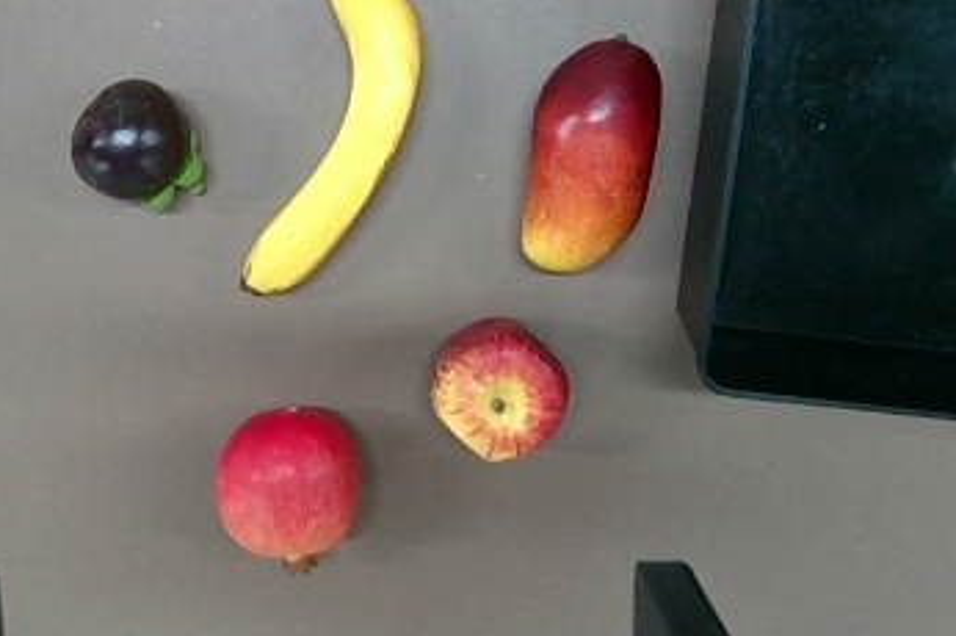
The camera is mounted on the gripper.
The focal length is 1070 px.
teleop check: sideways distance from claw to the small red yellow-streaked apple near column 498, row 380? Round it.

That's 6cm to the right.

how far to the banana from gripper tips in each direction
Round it.

The banana is 0cm to the right, 11cm up and 39cm forward.

How far forward of the tool tip is the small red yellow-streaked apple near column 498, row 380, along the tool axis? Round it.

Approximately 36cm.

